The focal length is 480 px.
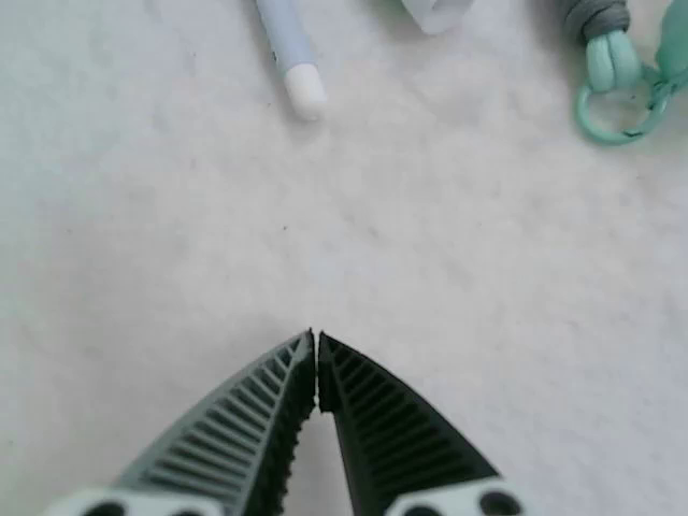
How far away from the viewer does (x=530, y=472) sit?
0.159 metres

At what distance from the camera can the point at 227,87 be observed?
0.192 metres

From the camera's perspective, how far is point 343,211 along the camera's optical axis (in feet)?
0.592

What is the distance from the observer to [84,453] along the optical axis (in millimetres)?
184

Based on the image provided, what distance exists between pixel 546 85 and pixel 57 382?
21.6 cm

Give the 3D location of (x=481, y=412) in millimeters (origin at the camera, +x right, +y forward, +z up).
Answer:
(46, 163, -53)

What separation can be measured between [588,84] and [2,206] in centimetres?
23.5

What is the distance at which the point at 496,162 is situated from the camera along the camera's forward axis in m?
0.176

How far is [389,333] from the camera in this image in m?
0.171

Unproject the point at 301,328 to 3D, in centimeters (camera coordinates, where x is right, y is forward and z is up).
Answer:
(-1.6, 17.5, -2.7)

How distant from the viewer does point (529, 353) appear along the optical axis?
0.165 metres

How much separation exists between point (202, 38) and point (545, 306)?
16.6 cm

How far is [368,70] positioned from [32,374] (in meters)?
0.177

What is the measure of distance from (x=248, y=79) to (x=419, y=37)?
0.068 metres

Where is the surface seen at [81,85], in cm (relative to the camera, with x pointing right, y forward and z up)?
(-11.0, 20.3, 7.0)

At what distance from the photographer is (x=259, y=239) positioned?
18.4cm

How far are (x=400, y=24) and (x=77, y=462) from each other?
0.208m

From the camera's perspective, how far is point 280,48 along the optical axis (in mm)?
182
